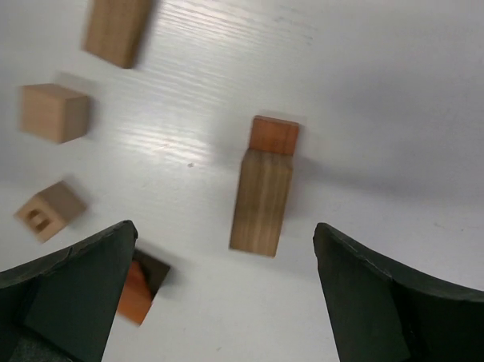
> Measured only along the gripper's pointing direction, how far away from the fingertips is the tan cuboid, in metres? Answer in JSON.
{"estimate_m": 0.031}
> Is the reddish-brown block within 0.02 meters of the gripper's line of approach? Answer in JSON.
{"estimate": false}
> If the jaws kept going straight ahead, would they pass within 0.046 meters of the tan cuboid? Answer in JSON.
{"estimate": true}
